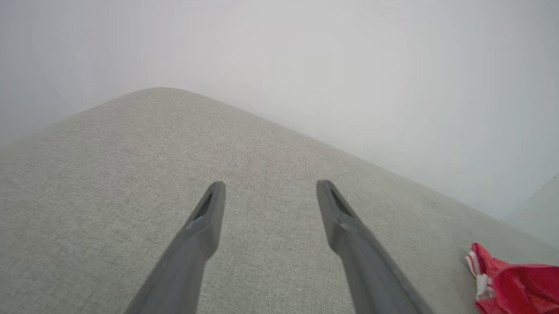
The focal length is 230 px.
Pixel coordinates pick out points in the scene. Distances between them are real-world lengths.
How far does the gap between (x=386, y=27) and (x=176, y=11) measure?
1.565 feet

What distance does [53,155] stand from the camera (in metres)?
0.223

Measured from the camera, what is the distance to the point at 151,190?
0.732 ft

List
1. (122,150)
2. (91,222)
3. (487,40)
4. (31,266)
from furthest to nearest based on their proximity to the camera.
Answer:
(487,40), (122,150), (91,222), (31,266)

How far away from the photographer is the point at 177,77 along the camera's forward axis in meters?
0.596

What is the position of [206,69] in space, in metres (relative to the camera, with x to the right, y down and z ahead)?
(-0.188, -0.227, 0.579)

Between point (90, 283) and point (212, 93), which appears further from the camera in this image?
point (212, 93)

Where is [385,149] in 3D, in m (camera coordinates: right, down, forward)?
(0.289, -0.023, 0.639)

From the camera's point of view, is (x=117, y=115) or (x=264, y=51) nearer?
(x=117, y=115)

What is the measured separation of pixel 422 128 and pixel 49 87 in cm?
104.0

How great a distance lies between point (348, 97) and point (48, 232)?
581 millimetres

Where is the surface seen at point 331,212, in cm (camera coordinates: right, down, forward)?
(1.9, 2.0, 8.4)

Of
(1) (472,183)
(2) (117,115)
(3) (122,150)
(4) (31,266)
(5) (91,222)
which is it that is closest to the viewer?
(4) (31,266)

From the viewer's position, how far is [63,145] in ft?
0.783

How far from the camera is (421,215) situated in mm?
345

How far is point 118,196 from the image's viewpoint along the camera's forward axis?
0.207 m

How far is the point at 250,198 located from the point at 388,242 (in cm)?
16.9

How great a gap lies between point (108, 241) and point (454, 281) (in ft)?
1.142

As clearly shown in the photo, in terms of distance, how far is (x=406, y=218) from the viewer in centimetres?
32.4

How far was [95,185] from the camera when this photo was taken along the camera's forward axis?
0.208 metres

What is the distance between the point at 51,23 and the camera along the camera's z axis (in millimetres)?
533

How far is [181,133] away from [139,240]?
172 millimetres

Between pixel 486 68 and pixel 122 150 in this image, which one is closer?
pixel 122 150
